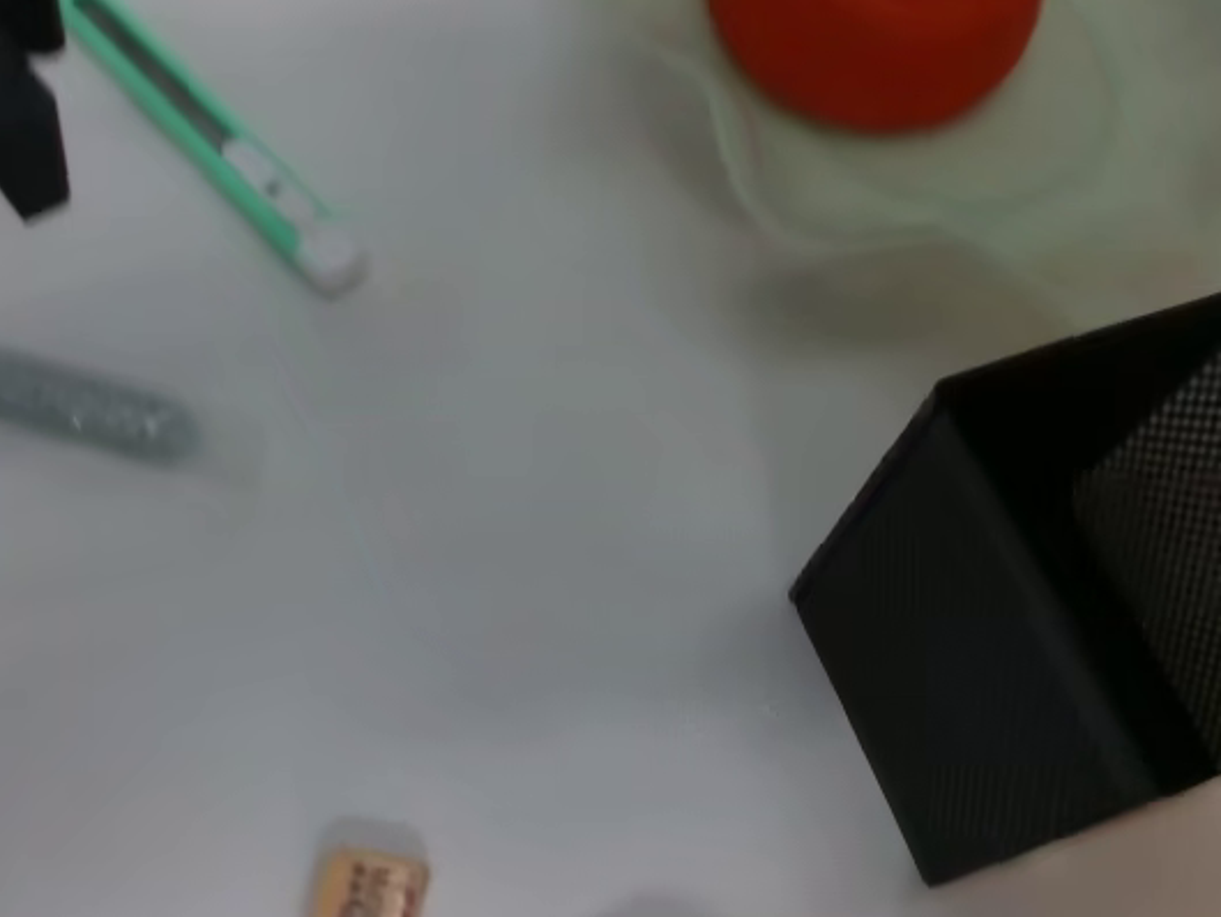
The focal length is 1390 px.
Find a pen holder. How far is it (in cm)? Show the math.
Pixel: (1060, 639)
Endpoints: (975, 370), (1141, 805)
Span in the image = sqrt((1141 - 975)^2 + (805 - 370)^2) = 466 px
Actual span ≈ 7.1 cm
Distance from the camera = focal length * actual span / span in the image = 1390 * 7.1 / 466 = 21.2 cm
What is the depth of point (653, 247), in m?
0.363
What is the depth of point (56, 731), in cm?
30.2
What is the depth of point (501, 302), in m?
0.354
